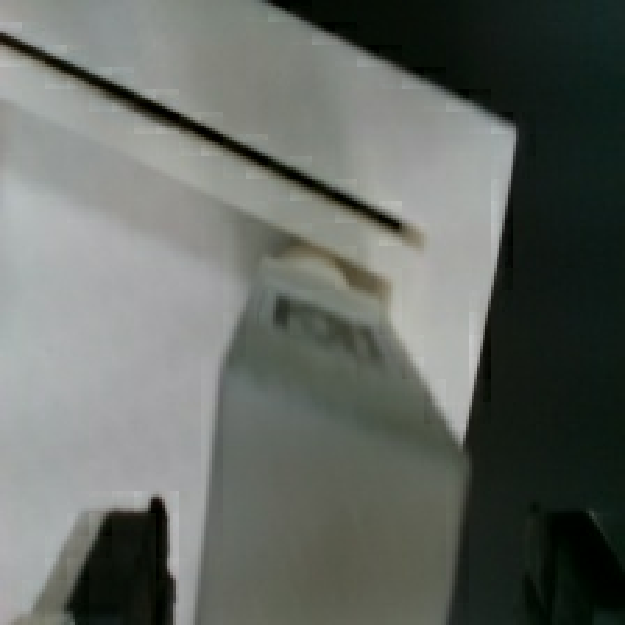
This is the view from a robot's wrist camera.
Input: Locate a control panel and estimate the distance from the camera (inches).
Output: I don't see the control panel anywhere in the frame.
